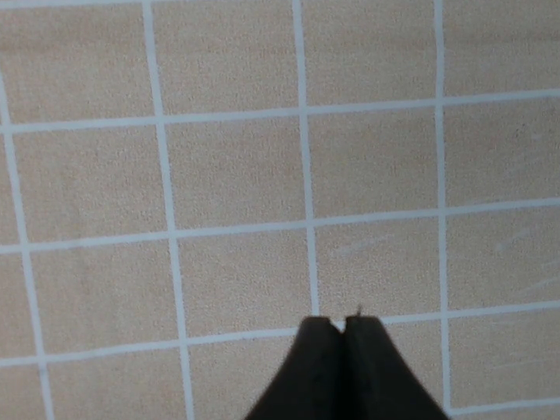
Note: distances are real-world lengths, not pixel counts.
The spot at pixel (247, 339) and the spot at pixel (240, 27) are one hundred six millimetres apart.
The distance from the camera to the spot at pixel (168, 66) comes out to two hundred twenty-seven millimetres.
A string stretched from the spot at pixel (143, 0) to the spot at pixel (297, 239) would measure ninety-two millimetres.
